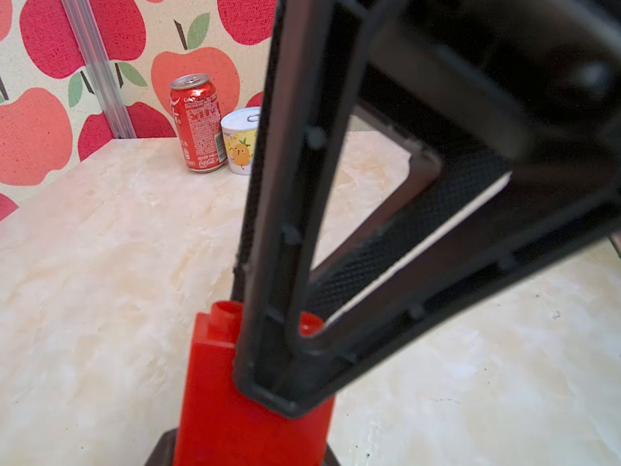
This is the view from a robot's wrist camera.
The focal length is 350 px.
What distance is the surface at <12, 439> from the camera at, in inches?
8.3
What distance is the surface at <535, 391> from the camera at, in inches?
9.6
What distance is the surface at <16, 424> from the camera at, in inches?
8.6
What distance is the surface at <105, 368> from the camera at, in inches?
10.1
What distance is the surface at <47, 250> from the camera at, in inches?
15.2
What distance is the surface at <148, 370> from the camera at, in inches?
10.0
